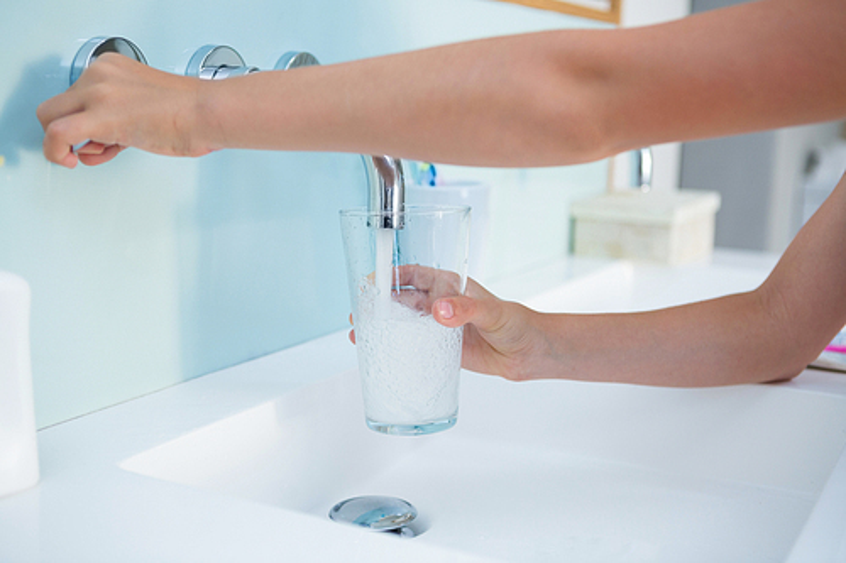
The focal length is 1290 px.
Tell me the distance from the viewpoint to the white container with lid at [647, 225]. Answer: 140.1 centimeters.
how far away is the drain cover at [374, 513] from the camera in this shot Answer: 86.2 centimeters.
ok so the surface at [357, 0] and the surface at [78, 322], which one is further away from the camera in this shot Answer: The surface at [357, 0].
